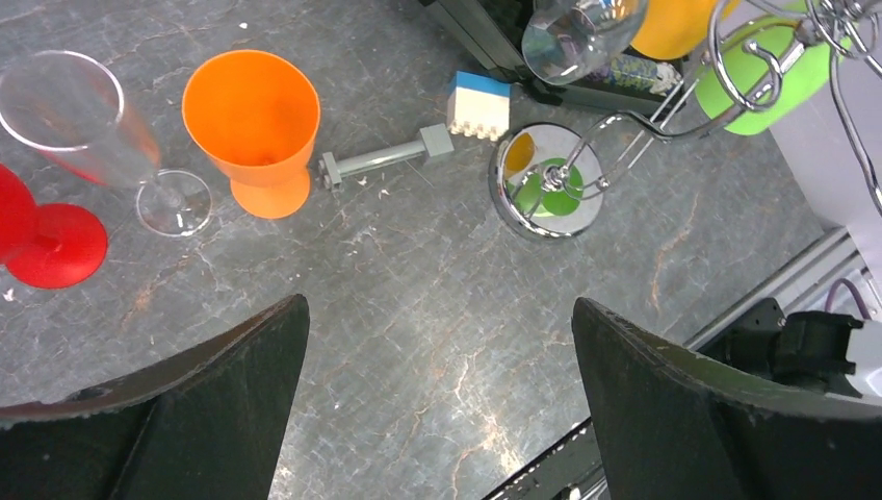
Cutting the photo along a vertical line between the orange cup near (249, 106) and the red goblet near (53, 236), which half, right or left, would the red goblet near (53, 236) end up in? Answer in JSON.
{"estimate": "left"}
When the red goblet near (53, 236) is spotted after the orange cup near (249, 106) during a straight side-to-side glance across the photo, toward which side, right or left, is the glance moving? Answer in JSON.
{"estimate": "left"}
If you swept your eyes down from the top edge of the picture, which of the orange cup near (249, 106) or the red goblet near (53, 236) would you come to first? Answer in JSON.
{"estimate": "the orange cup"}
